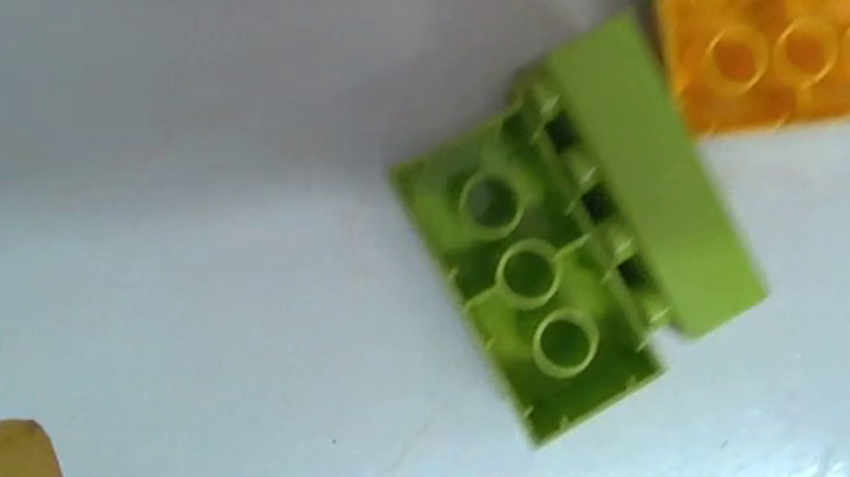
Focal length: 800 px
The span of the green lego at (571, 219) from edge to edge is 0.055 m.
